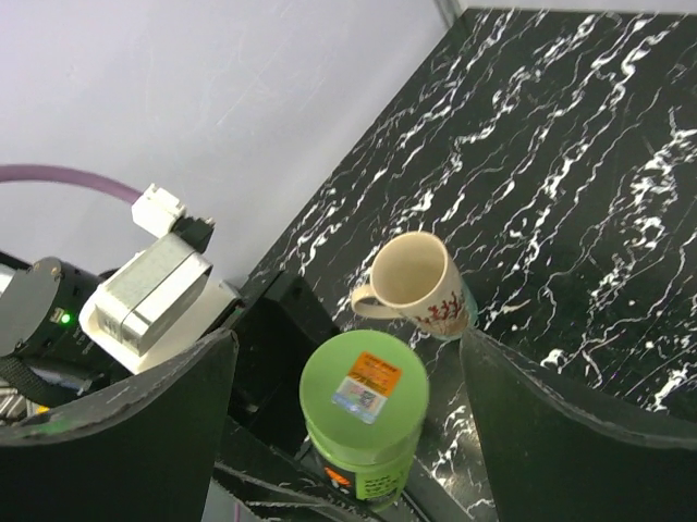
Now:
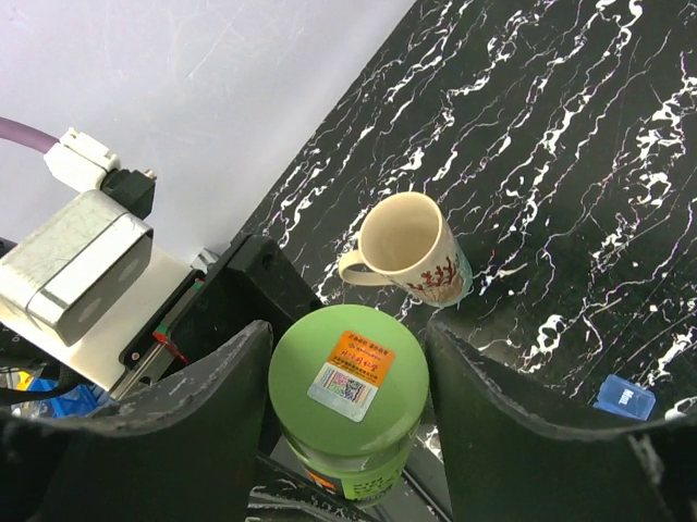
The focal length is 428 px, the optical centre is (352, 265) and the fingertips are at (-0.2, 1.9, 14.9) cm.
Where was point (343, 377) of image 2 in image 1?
[359, 389]
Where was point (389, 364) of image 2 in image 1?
[396, 380]
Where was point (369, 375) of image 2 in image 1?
[380, 388]
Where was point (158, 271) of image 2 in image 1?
[206, 299]
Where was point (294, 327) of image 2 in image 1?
[321, 348]
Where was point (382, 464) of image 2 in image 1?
[389, 461]
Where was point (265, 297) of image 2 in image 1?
[294, 324]
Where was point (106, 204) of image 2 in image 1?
[180, 245]
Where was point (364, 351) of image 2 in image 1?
[377, 368]
